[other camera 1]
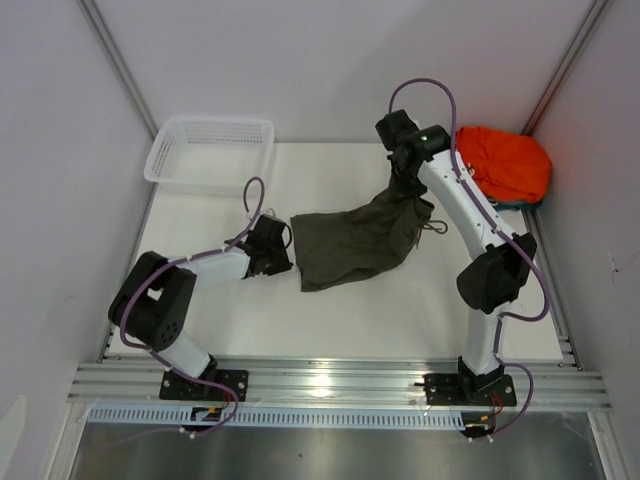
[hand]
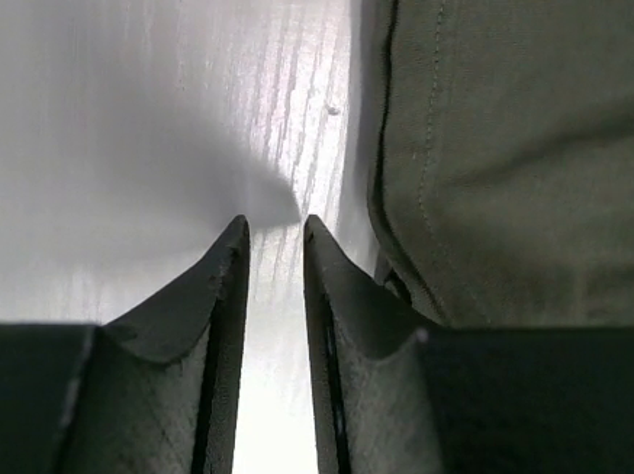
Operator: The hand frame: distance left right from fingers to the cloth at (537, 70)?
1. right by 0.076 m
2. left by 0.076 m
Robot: 1.
